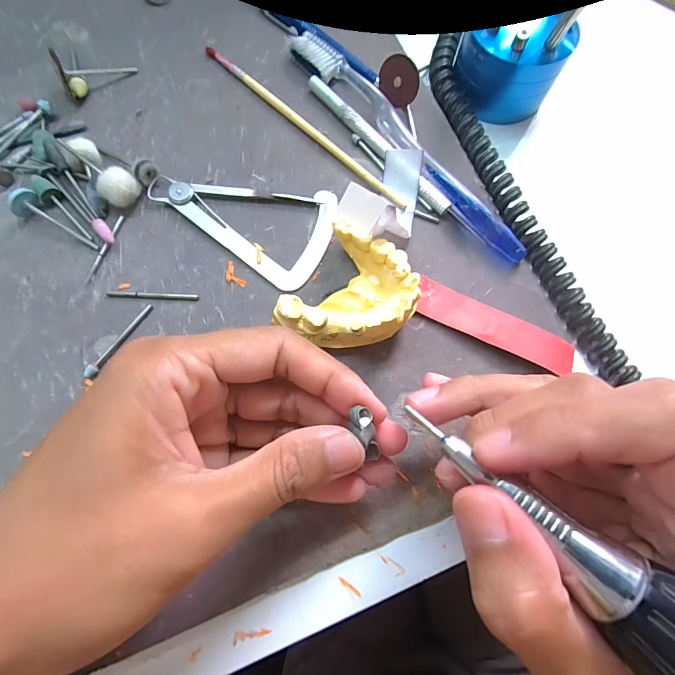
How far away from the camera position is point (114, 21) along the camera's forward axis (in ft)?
0.78

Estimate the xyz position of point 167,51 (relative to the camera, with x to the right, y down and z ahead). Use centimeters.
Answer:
(-10.7, -18.0, 23.3)

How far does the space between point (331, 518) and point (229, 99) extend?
0.783 ft

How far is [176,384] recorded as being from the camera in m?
0.11

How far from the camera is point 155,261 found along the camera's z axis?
0.19 m

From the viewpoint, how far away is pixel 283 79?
0.23 metres

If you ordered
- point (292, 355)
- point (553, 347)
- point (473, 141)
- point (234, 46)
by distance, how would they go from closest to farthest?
point (292, 355), point (553, 347), point (473, 141), point (234, 46)

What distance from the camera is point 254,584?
148 mm

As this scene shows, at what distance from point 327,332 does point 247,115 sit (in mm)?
149

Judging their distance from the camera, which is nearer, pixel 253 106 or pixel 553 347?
pixel 553 347

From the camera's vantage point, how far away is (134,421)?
105 mm

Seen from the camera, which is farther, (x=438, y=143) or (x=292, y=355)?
(x=438, y=143)

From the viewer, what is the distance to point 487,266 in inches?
7.66

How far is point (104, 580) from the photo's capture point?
0.09 metres

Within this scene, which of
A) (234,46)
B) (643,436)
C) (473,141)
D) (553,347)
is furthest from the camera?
(234,46)

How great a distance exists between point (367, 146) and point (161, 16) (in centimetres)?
17.1

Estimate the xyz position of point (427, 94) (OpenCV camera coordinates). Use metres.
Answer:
(0.054, -0.146, 0.222)

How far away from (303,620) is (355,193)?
177 millimetres

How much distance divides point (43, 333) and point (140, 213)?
0.08 metres

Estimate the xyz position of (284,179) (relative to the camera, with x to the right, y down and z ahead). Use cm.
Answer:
(-2.9, -8.9, 20.7)

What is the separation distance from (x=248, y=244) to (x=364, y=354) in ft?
0.27

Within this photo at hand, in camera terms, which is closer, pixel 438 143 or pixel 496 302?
pixel 496 302

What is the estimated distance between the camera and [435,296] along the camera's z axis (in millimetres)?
187
